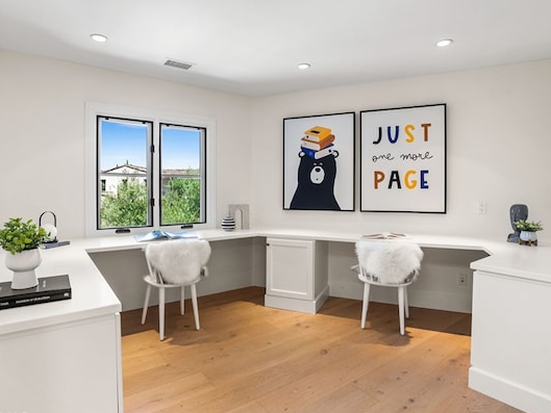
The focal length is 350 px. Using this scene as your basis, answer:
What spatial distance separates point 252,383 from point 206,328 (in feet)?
3.24

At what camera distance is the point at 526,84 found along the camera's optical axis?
327 centimetres

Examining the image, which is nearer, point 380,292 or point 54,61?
point 54,61

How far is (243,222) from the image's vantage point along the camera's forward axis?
160 inches

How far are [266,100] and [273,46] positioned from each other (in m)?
1.53

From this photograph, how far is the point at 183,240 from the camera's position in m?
2.95

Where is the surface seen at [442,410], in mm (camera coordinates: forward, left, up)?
(2020, -935, -1148)

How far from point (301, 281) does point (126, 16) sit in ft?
8.86

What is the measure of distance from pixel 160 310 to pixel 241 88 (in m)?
2.58

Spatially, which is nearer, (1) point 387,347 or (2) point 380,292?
(1) point 387,347

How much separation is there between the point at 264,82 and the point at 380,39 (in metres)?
1.46

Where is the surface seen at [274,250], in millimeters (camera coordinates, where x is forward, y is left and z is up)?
(3698, 14, -457)

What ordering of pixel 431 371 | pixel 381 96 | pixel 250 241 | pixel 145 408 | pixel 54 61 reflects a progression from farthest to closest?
pixel 250 241 > pixel 381 96 > pixel 54 61 > pixel 431 371 > pixel 145 408

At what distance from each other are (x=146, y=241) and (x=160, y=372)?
1162 mm

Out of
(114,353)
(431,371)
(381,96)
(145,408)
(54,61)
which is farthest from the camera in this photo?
(381,96)

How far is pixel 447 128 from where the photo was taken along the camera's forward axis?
3.57 meters

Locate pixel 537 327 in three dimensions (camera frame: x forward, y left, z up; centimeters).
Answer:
(201, -145, -67)

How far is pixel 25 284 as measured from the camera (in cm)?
142

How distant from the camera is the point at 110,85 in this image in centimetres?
340

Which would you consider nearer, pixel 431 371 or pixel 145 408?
pixel 145 408

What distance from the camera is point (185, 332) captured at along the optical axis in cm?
304

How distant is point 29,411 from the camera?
46.0 inches

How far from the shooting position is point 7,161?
2.88 m
